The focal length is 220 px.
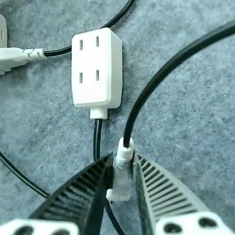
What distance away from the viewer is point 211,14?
0.127 metres

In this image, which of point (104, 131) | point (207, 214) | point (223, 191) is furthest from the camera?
point (104, 131)

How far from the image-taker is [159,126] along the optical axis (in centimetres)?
13.6

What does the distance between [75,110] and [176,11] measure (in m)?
0.091

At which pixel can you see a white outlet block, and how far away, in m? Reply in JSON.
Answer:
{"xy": [97, 68], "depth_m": 0.129}

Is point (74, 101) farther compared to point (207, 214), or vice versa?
point (74, 101)

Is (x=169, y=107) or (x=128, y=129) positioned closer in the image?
(x=128, y=129)

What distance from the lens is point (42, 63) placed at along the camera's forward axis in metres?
0.167

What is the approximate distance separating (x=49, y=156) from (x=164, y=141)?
83 mm

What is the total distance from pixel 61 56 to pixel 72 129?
0.054 metres

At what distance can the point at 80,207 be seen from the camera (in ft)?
0.270

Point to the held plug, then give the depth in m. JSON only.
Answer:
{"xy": [120, 176], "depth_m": 0.122}

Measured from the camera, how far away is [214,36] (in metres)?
0.068

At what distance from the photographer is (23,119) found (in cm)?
17.0

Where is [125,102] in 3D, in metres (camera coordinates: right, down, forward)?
(0.005, -0.010, 0.144)

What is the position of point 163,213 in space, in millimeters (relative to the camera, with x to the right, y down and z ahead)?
(16, 34, 77)

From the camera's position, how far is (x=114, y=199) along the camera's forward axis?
0.132 m

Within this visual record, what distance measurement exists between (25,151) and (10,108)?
35 mm

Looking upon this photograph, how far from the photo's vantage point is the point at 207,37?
0.226 ft

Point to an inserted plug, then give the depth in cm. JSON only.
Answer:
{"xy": [6, 54], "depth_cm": 15.9}
